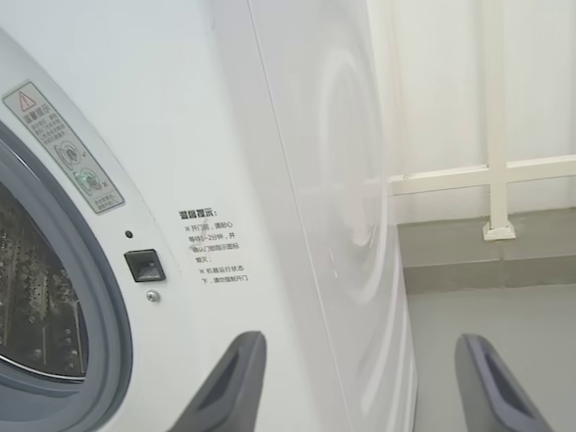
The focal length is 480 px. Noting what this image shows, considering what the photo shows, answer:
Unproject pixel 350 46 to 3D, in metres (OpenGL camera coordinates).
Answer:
(0.060, 0.162, -0.481)

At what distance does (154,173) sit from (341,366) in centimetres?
19.8

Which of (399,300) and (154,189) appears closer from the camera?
(154,189)

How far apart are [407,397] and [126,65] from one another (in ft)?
1.90

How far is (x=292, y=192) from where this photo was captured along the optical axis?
0.29 meters

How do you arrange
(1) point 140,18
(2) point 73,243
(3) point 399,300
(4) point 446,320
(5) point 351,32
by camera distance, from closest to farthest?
(1) point 140,18
(2) point 73,243
(5) point 351,32
(3) point 399,300
(4) point 446,320

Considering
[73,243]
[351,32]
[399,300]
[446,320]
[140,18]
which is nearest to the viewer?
[140,18]

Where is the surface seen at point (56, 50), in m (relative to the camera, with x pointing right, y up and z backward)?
(-0.111, 0.079, -0.254)

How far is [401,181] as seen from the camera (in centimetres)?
106.7

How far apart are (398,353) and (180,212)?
0.43m

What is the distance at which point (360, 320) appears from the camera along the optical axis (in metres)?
0.43

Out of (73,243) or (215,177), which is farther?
(73,243)

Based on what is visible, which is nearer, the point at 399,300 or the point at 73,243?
the point at 73,243

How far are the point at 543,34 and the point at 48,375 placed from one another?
104.0 centimetres

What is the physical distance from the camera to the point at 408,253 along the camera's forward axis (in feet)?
3.57

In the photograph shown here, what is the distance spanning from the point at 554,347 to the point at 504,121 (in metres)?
0.46

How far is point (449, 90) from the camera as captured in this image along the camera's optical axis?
3.384 feet

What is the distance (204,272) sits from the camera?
0.919 feet

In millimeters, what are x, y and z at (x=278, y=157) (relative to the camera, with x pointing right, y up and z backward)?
(-5, 32, -282)

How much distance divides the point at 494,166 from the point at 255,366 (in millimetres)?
1031

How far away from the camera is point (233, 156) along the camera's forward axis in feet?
0.81

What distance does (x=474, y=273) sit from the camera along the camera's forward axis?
3.313 ft

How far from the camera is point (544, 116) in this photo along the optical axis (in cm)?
102.4
